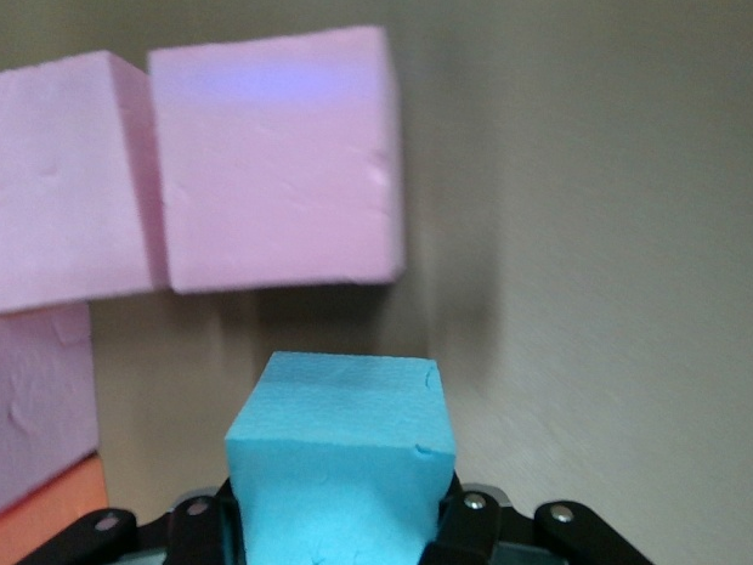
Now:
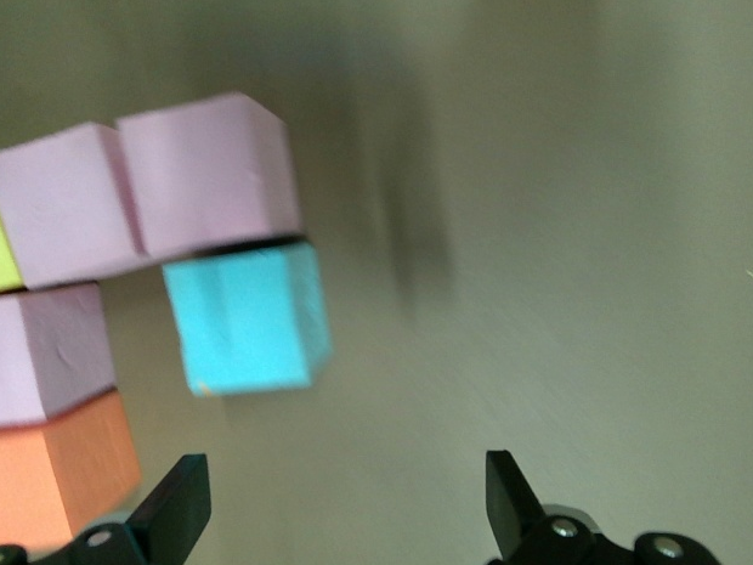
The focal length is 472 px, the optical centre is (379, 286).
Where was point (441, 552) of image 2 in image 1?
out of view
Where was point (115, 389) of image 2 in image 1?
[96, 455]
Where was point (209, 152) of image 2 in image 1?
[303, 125]
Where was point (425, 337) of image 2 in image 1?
[566, 443]
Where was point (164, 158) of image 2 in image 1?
[222, 127]
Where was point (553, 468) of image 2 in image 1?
out of view
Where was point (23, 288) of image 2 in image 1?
out of view
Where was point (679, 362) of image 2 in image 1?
out of view
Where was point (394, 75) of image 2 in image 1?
[579, 46]
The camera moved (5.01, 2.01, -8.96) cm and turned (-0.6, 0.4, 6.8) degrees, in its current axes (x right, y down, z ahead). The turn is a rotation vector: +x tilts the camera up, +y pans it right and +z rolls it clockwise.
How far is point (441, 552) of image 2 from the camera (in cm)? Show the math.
Same point in image 1: out of view, so can't triangulate
Depth by eye ≈ 28.8 cm
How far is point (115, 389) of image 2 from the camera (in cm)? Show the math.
Same point in image 1: (96, 455)
Lens distortion: small
With the camera's turn undone = (96, 455) rotated by (0.6, -0.4, -6.8) degrees = (114, 483)
Shift in y = 483 − 389 = 94 px
Pixels from centre = 483 − 286 = 197 px
Depth = (focal length × move down − pixels from centre × move ahead) ÷ shift = (472 × 2.01 − 197 × (-8.96)) ÷ 94 = (948.72 − (-1765.12)) ÷ 94 = 2713.84 ÷ 94 = 28.9 cm
